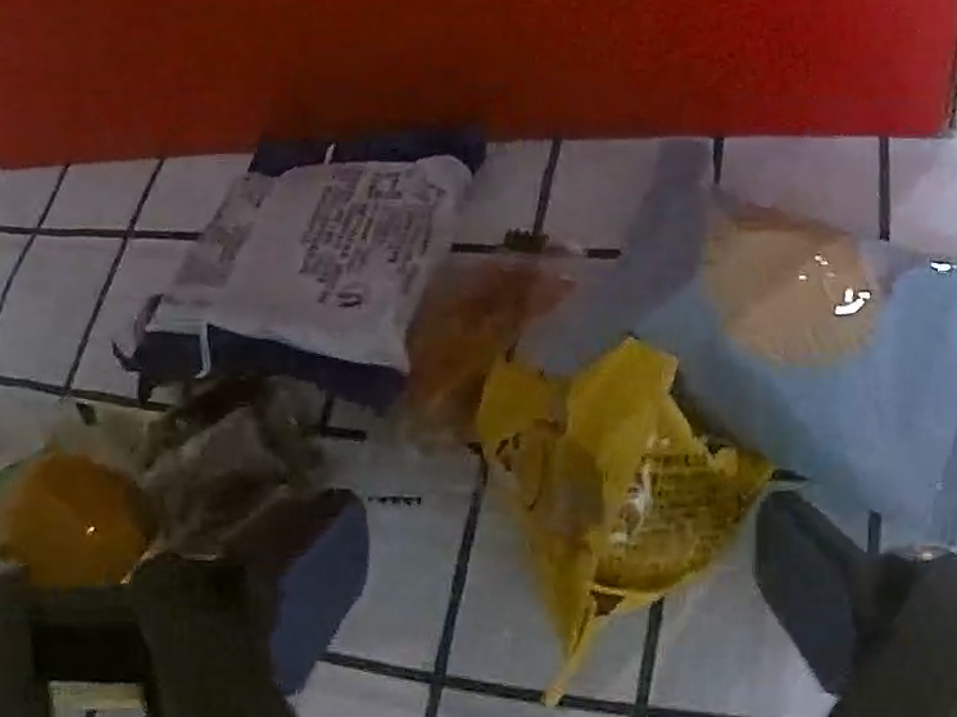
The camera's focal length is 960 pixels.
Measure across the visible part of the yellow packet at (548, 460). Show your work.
Physical span ≈ 4.9 cm
Edges: (485, 389), (666, 594)
Span in pixels = √((666 − 485)² + (594 − 389)²) = 273 px
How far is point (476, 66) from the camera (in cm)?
20.5
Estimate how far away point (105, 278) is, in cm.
23.5
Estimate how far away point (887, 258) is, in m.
0.191
